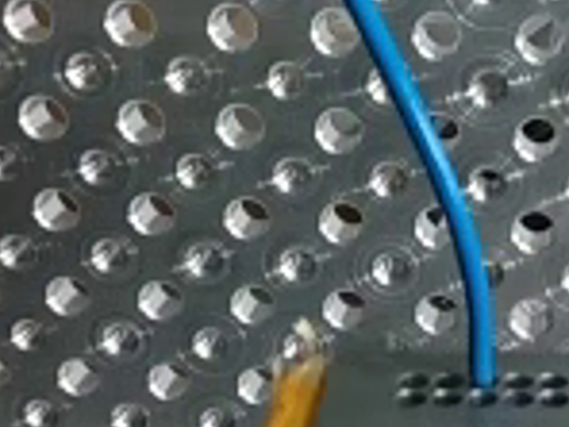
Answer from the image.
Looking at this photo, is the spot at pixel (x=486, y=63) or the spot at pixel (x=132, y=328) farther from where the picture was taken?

the spot at pixel (x=132, y=328)

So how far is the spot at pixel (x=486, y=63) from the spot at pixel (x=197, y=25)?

5.7 centimetres

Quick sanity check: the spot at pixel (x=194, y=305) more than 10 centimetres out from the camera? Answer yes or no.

yes

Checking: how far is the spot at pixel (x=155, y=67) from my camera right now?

23.9 centimetres

